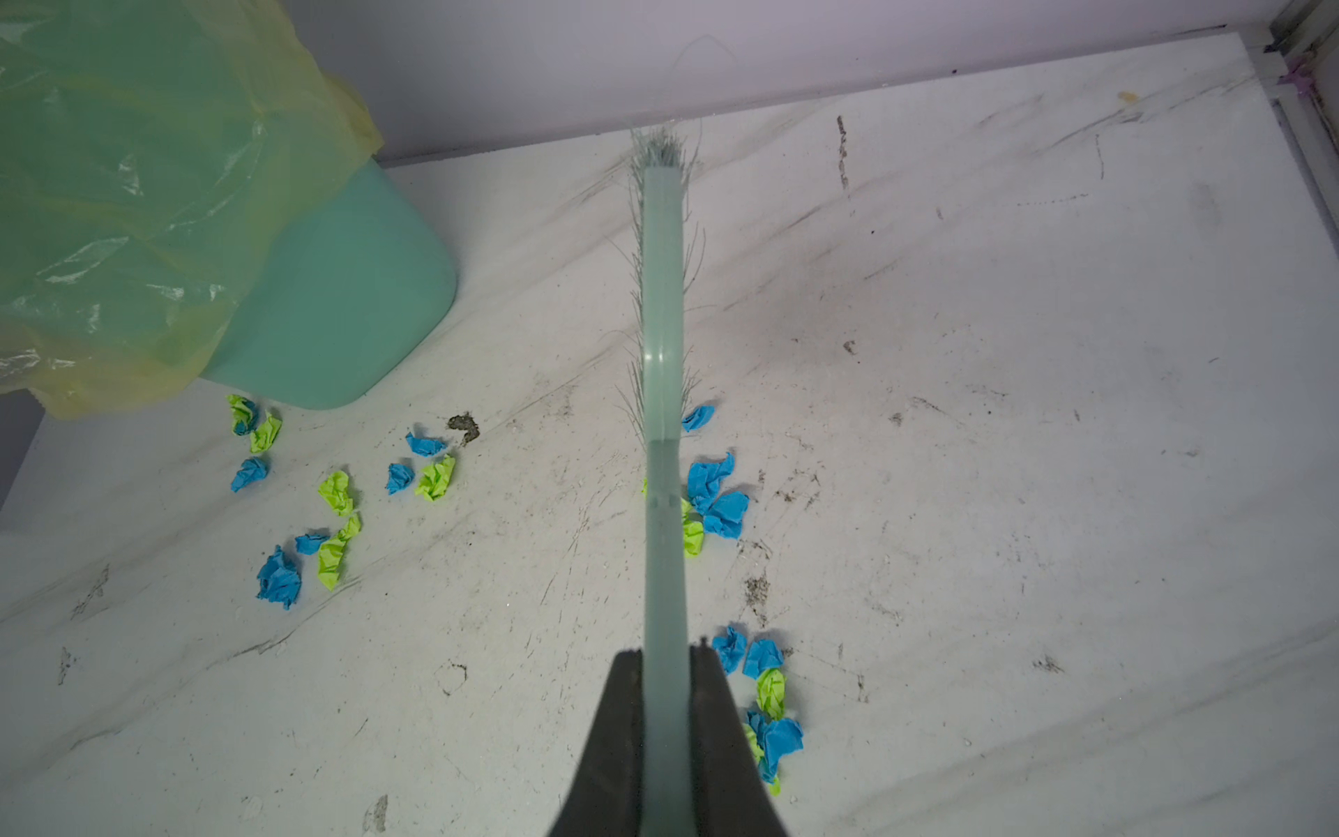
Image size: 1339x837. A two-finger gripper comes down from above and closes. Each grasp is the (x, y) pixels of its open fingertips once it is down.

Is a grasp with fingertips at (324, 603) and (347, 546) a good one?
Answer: No

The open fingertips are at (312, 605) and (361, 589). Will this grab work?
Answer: No

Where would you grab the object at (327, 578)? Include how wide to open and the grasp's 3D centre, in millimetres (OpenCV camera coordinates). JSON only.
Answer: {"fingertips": [[315, 558], [361, 557]], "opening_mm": 43, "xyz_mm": [-252, 112, 367]}

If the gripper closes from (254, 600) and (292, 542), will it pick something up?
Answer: Yes

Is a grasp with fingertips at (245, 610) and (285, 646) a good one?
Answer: No

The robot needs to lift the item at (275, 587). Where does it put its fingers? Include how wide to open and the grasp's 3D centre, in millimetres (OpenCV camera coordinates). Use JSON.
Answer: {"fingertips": [[264, 552], [294, 597]], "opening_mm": 51, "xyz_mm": [-303, 127, 374]}

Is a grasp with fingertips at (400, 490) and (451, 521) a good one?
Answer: No

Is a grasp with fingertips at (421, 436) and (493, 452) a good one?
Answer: No

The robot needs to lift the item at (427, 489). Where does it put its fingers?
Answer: [[418, 464], [462, 499]]

